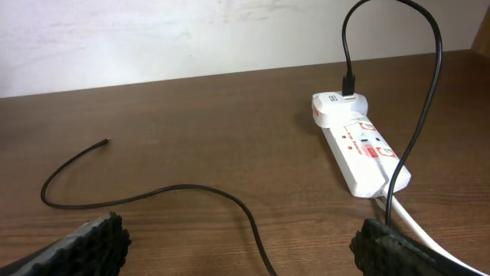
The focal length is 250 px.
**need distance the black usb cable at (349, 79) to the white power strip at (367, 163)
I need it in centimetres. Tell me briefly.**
roughly 11.7 centimeters

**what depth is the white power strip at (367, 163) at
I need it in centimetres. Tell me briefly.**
Roughly 28.7 centimeters from the viewpoint.

